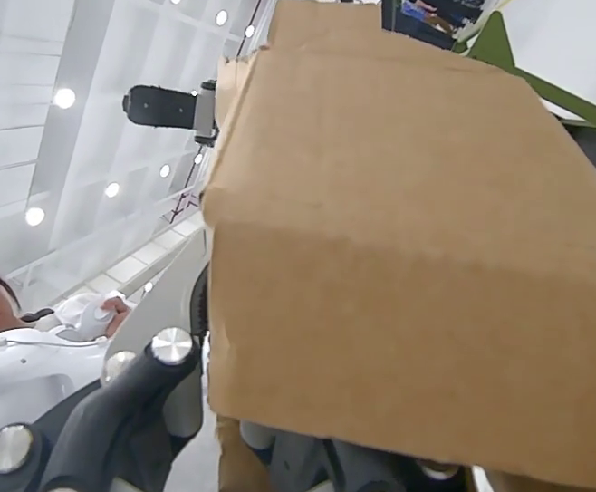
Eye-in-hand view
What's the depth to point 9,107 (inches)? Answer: 139.8
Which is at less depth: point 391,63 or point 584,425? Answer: point 584,425
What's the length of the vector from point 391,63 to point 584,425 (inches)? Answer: 3.6
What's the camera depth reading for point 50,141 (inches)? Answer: 168.3
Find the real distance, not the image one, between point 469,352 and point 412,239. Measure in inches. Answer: 0.8
